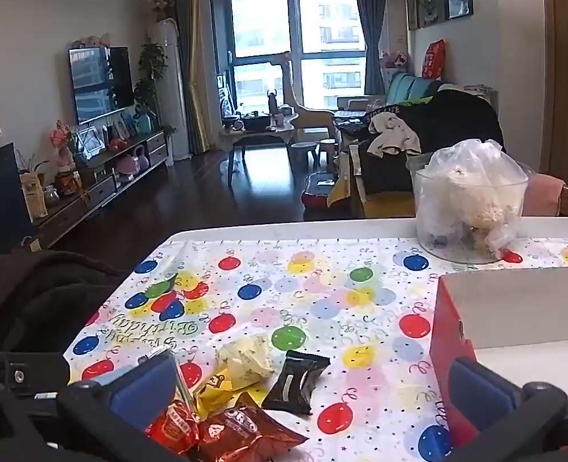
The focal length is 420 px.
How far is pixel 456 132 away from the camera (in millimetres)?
2044

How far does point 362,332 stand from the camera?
1.743 ft

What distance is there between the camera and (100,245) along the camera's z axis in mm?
2807

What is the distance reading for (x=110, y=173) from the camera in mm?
3508

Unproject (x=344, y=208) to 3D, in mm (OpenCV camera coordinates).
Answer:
(393, -150, 2725)

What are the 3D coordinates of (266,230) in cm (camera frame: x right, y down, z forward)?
(-3.7, -0.1, 87.5)

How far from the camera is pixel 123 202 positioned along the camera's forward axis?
3626 millimetres

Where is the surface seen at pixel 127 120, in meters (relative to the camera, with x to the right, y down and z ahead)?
(-1.692, -1.204, 4.237)

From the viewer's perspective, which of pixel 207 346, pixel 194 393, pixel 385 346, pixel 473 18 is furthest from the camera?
pixel 473 18

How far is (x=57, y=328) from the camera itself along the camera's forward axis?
0.638 meters

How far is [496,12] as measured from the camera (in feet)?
6.229

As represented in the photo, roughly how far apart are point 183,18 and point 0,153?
3.254 meters

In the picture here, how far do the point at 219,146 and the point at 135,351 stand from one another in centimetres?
482.9

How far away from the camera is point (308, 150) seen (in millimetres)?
4422

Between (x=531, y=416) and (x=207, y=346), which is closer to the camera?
(x=531, y=416)

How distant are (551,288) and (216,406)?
1.335 ft

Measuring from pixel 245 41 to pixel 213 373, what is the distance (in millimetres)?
5150

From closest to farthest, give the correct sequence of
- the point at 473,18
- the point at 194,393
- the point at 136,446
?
the point at 136,446
the point at 194,393
the point at 473,18

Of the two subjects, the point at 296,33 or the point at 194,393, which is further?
the point at 296,33

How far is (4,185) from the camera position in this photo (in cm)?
208.7

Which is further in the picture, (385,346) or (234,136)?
(234,136)

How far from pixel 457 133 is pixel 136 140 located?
3.179 metres

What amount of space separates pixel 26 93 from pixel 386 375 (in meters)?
3.336
